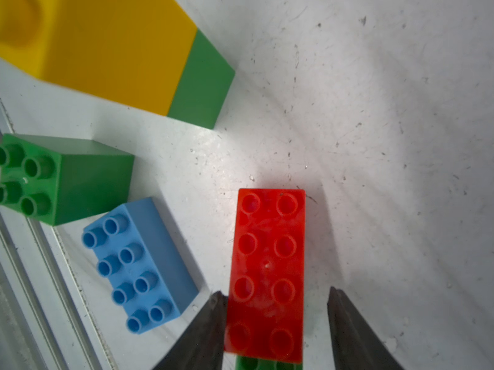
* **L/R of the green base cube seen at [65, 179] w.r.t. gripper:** Left
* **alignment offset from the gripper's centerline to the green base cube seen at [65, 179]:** Left: 9 cm, up: 5 cm
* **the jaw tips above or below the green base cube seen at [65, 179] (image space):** Below
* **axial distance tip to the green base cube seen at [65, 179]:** 2 cm
